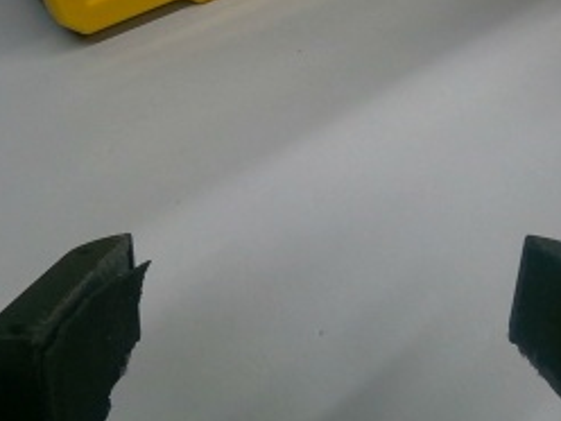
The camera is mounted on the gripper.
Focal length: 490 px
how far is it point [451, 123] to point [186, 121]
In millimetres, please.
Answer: 126 millimetres
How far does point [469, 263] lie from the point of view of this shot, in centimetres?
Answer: 19.1 centimetres
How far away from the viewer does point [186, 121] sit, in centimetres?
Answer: 23.7 centimetres
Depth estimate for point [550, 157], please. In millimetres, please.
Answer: 222 millimetres
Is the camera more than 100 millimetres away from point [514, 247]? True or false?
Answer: True
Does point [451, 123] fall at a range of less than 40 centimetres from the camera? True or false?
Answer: True
